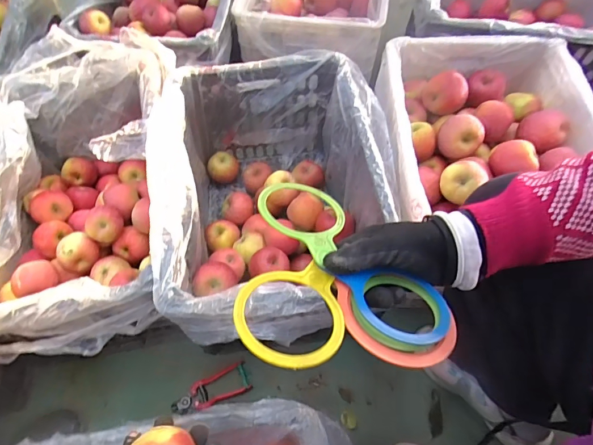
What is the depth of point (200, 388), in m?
0.729
